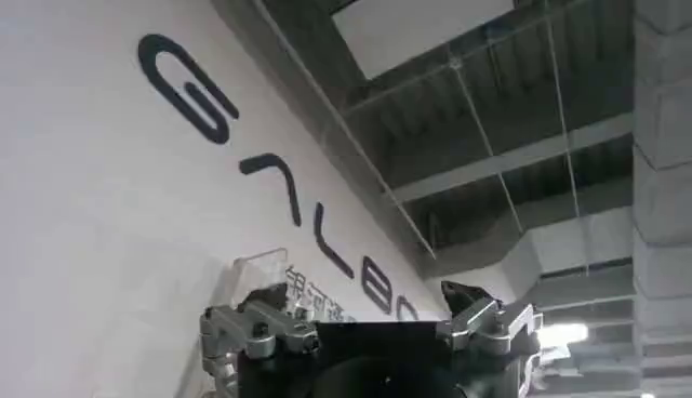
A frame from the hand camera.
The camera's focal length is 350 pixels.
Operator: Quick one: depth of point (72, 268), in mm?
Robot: 583 mm
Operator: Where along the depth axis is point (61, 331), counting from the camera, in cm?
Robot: 54.6 cm
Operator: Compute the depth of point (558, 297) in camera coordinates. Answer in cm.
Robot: 235.9 cm
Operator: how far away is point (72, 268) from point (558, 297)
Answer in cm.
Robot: 269.7 cm
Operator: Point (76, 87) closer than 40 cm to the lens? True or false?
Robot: false
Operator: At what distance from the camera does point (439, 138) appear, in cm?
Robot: 196.4 cm
